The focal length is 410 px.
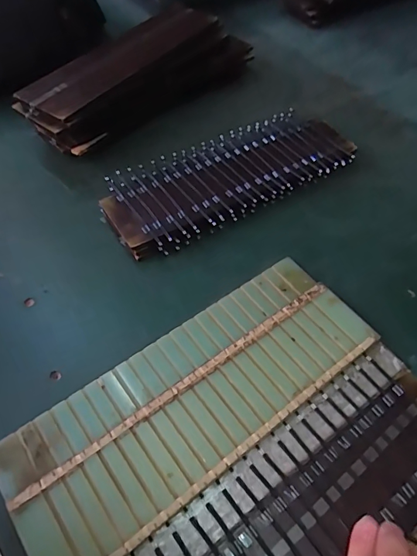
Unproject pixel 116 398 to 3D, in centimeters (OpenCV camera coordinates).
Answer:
(-6.4, 8.3, 28.2)

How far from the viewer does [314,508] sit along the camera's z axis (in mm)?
250

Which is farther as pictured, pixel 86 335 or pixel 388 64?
pixel 388 64

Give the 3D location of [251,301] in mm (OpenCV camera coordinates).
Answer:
(35, 19, 335)

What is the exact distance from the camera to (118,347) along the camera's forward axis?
30.5cm

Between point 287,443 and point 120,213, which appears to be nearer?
point 287,443

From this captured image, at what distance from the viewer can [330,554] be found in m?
0.237

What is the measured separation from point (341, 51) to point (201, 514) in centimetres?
59.7

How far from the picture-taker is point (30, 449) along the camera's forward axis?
10.24 inches

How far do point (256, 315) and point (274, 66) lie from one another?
376 mm

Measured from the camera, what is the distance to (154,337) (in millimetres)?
312

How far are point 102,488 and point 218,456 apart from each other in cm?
7.3

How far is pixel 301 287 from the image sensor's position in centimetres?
34.4

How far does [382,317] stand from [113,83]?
0.337m

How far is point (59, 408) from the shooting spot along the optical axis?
277 mm

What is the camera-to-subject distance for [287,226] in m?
0.379

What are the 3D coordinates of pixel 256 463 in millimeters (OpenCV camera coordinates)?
(31, 120, 263)

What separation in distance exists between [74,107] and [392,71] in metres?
0.424

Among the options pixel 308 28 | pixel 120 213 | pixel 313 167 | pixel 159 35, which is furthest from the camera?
pixel 308 28

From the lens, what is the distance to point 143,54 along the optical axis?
44.1cm

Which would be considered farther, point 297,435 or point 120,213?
point 120,213

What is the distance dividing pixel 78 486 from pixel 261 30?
605 mm

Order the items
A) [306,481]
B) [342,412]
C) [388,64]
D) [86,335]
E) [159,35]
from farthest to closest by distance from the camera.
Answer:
[388,64]
[159,35]
[86,335]
[342,412]
[306,481]
